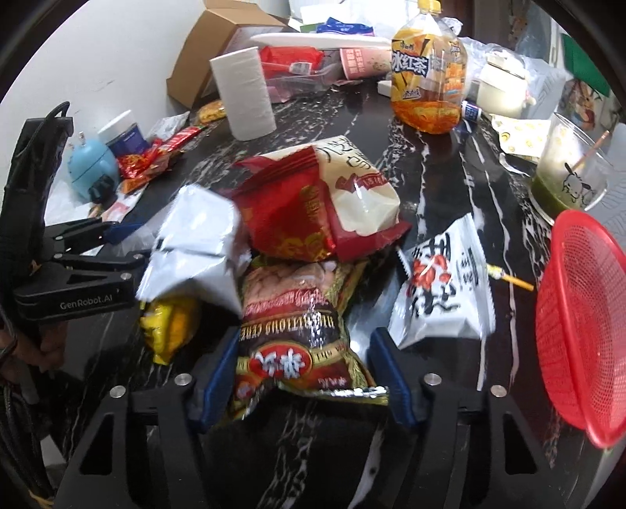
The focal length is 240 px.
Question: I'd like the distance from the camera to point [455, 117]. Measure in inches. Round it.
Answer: 9 inches

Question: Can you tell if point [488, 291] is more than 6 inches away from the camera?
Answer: no

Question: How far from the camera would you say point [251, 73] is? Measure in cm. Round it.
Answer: 22 centimeters

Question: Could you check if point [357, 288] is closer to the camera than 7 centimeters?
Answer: no

